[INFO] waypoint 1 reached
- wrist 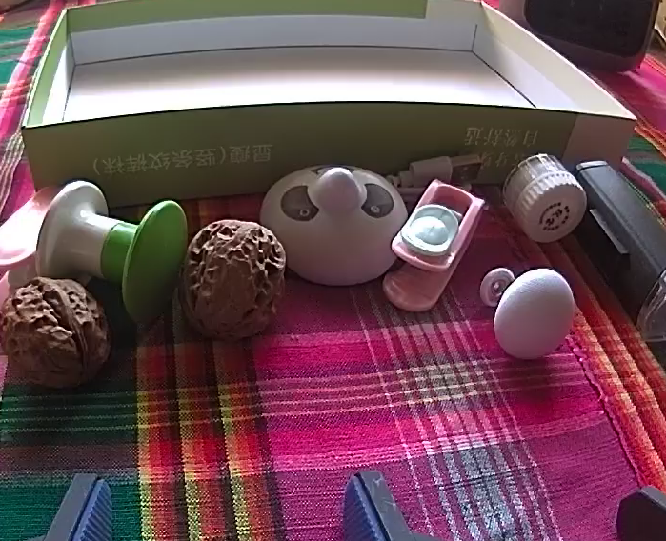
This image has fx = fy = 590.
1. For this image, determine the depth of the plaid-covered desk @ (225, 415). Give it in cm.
Around 13.7 centimetres.
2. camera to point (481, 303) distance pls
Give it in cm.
Around 17.9 centimetres.
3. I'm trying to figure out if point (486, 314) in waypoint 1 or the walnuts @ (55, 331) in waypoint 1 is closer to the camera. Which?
The walnuts @ (55, 331) in waypoint 1.
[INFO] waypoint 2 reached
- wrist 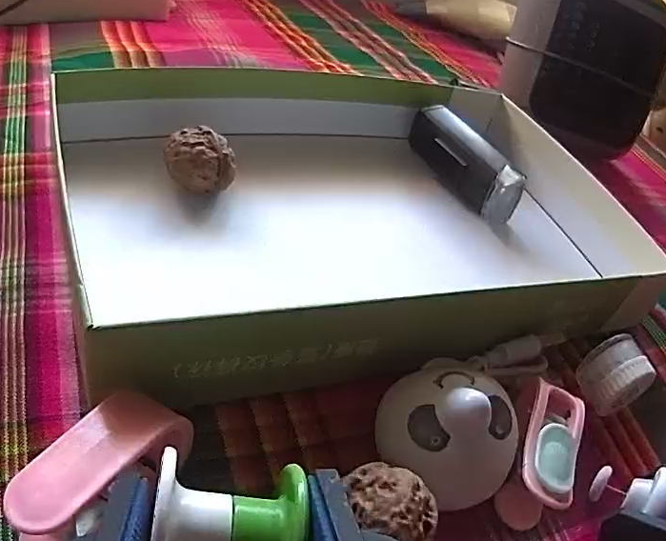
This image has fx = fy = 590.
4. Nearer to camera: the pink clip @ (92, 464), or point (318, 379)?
The pink clip @ (92, 464).
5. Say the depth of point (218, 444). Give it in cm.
Around 14.7 centimetres.
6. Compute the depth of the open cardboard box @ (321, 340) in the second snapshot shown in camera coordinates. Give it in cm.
Around 15.5 centimetres.
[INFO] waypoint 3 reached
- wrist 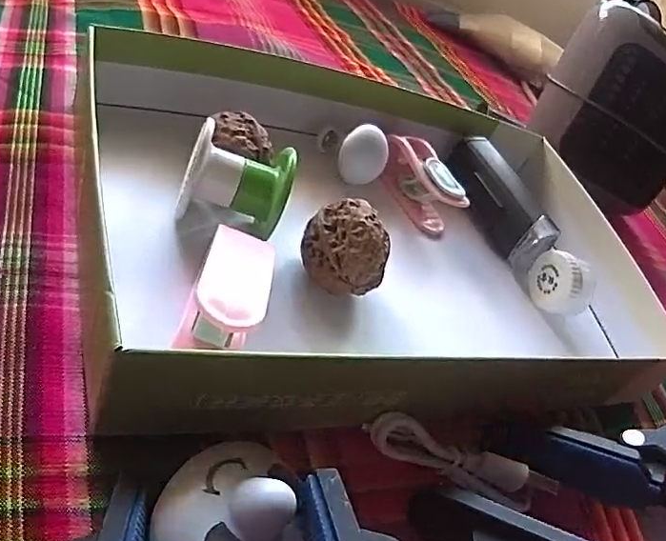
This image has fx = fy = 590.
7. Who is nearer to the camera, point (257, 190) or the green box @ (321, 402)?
The green box @ (321, 402).
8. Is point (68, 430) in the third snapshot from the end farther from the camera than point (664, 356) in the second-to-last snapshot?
Nope.
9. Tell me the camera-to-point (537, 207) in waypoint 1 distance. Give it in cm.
Around 19.3 centimetres.
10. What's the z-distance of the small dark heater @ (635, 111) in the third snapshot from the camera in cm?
Around 33.4 centimetres.
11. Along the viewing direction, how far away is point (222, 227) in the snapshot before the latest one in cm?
Around 21.5 centimetres.
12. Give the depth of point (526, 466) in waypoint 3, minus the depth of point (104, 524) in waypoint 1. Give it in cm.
6.4 centimetres.
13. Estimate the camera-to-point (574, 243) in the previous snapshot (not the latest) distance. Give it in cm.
Around 28.5 centimetres.
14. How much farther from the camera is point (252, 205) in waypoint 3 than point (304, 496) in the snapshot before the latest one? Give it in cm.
6.6 centimetres.
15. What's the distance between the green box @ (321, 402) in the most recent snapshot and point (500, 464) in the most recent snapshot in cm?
Around 6.3 centimetres.
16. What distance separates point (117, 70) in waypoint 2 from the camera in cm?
Around 22.4 centimetres.
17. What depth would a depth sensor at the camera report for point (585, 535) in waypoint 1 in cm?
Around 12.3 centimetres.
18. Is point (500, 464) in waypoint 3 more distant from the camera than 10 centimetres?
Yep.
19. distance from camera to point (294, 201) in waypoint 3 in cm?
Around 22.1 centimetres.
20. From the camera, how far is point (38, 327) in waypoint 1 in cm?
Around 12.3 centimetres.
